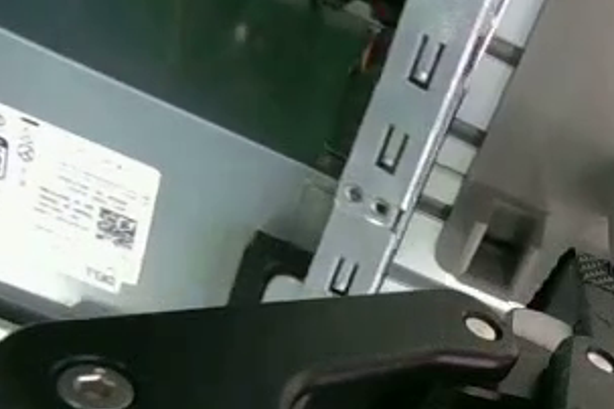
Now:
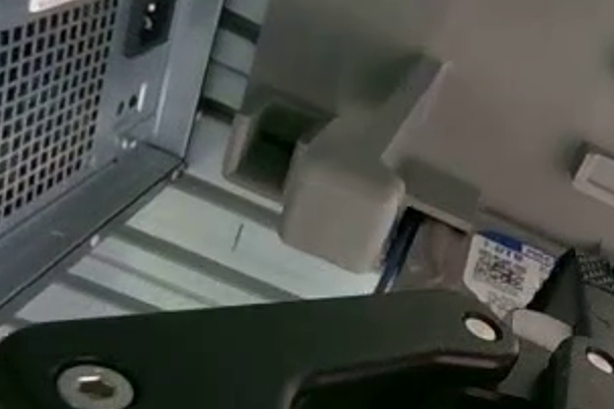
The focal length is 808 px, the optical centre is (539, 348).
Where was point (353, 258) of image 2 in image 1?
out of view
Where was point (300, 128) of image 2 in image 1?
[526, 231]
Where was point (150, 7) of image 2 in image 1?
hidden
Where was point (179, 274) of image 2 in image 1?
hidden
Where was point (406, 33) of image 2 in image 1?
out of view
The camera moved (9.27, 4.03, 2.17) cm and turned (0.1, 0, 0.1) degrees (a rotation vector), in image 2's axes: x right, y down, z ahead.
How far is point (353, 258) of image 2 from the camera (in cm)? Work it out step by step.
Match in image 1: out of view, so can't triangulate
Depth by eye ≈ 23.2 cm
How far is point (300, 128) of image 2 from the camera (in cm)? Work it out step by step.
Match in image 1: (526, 231)
Lens distortion: small
Corrected for the turn = (526, 231) rotated by (-0.1, 0, -0.1) degrees = (526, 232)
Shift in x = 526 − 300 = 226 px
Pixels from centre = 526 − 539 = -13 px
Depth = (focal length × move right − pixels from centre × move ahead) ÷ shift = (808 × 9.27 − (-13) × 2.17) ÷ 226 = (7490.16 − (-28.21)) ÷ 226 = 7518.37 ÷ 226 = 33.3 cm
